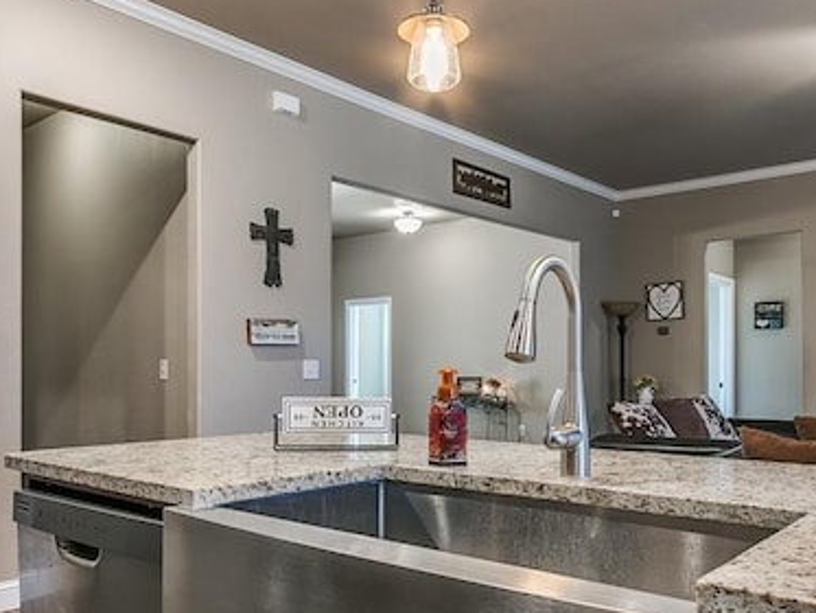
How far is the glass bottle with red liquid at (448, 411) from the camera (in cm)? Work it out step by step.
Endpoints: (448, 368), (448, 466)
True size: about 18.9 cm
Apparent size = 466 - 368 = 98 px
Focal length: about 730 px
Distance = focal length * true size / apparent size = 730 * 18.9 / 98 = 140.8 cm
